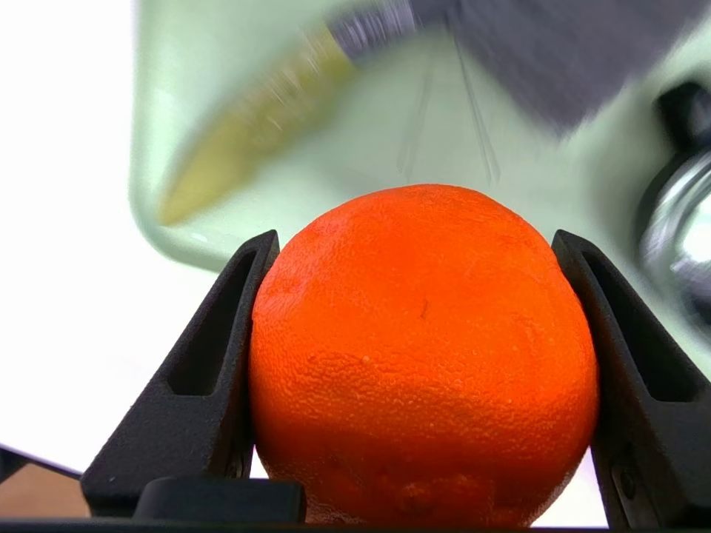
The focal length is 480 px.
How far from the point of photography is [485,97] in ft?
0.637

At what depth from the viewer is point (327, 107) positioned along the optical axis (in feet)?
0.626

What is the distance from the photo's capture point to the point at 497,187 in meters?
0.203

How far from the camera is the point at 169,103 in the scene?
226 millimetres

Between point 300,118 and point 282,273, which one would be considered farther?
point 300,118

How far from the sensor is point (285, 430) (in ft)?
0.264

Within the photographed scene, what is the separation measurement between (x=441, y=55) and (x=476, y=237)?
0.133 metres

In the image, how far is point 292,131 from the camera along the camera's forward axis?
0.192 m

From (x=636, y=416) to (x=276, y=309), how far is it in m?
0.063

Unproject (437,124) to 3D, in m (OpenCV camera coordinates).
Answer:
(0.034, -0.060, 0.201)

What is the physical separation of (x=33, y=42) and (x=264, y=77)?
120 mm

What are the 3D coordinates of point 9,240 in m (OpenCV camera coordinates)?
(-0.194, -0.014, 0.274)

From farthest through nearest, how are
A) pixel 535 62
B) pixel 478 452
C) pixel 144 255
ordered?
pixel 144 255 → pixel 535 62 → pixel 478 452

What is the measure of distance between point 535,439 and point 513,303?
0.87 inches

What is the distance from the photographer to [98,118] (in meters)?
0.239

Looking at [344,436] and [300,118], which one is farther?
[300,118]

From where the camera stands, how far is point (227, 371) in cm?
8.4

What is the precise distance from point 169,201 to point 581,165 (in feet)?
0.570

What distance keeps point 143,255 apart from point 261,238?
0.163 m

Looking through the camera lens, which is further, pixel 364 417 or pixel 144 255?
pixel 144 255

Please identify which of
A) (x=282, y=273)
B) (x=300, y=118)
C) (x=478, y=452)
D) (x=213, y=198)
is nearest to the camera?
(x=478, y=452)

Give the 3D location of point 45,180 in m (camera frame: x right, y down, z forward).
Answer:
(-0.163, -0.045, 0.257)

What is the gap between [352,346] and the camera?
78 millimetres
